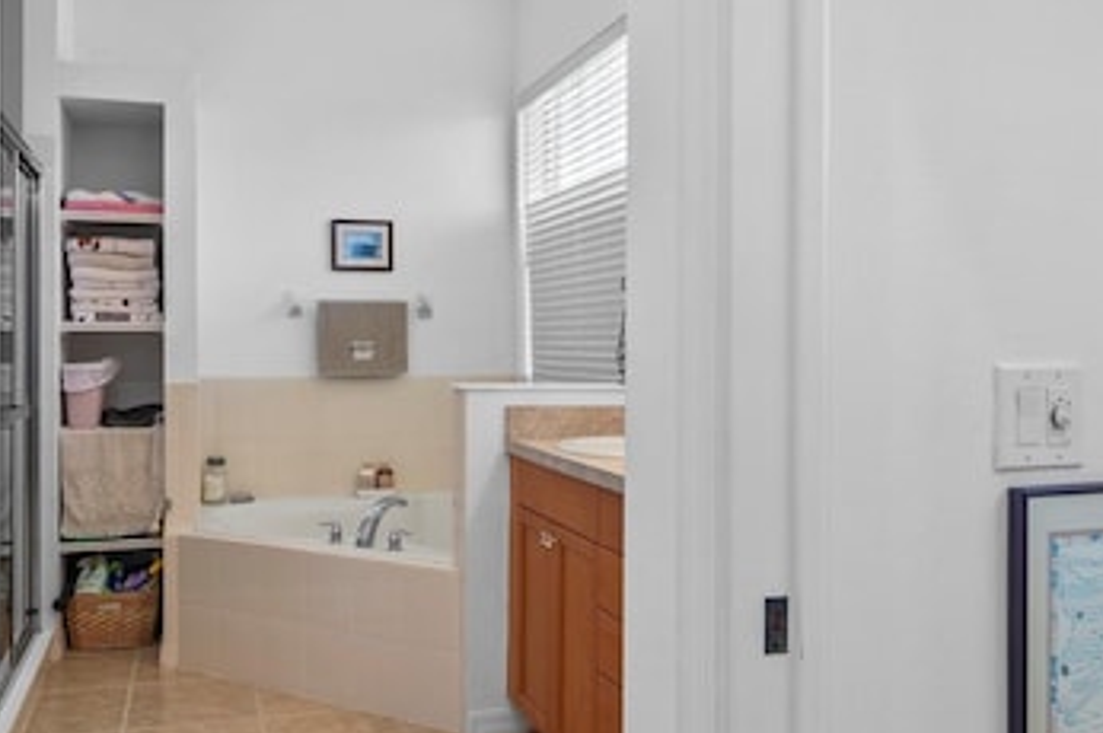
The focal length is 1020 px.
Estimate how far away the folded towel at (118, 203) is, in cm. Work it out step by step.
Opposite edges: (61, 199), (163, 204)
Actual span ≈ 36.5 cm
Span in pixels = sqrt((163 - 61)^2 + (204 - 199)^2) = 102 px
Distance = focal length * actual span / span in pixels = 1020 * 36.5 / 102 = 365.0 cm
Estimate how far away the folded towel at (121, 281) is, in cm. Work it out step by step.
Opposite edges: (73, 279), (159, 280)
Actual span ≈ 31.2 cm
Span in pixels = sqrt((159 - 73)^2 + (280 - 279)^2) = 86 px
Distance = focal length * actual span / span in pixels = 1020 * 31.2 / 86 = 370.0 cm
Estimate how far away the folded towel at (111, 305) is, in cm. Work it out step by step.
Opposite edges: (73, 304), (160, 307)
Actual span ≈ 31.7 cm
Span in pixels = sqrt((160 - 73)^2 + (307 - 304)^2) = 87 px
Distance = focal length * actual span / span in pixels = 1020 * 31.7 / 87 = 371.7 cm
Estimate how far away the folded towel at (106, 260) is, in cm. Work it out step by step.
Opposite edges: (64, 258), (159, 263)
Actual span ≈ 34.7 cm
Span in pixels = sqrt((159 - 64)^2 + (263 - 258)^2) = 95 px
Distance = focal length * actual span / span in pixels = 1020 * 34.7 / 95 = 372.6 cm
